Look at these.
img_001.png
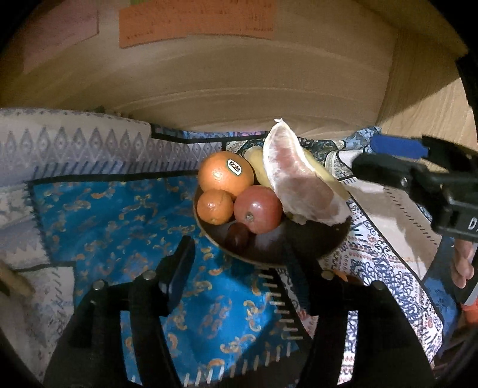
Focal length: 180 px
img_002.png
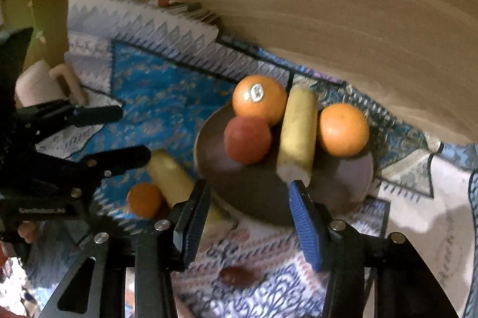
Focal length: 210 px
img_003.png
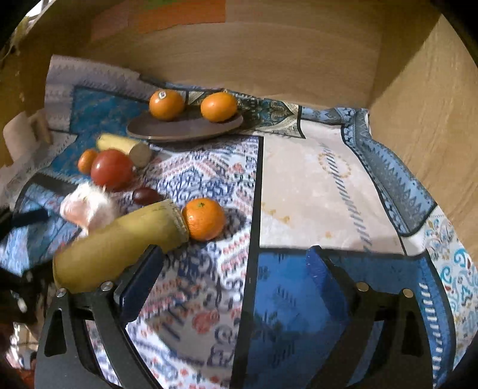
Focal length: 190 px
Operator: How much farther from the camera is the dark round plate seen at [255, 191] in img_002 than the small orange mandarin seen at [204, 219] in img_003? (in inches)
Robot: 2.6 inches
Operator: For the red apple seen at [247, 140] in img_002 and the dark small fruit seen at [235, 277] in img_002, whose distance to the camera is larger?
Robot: the red apple
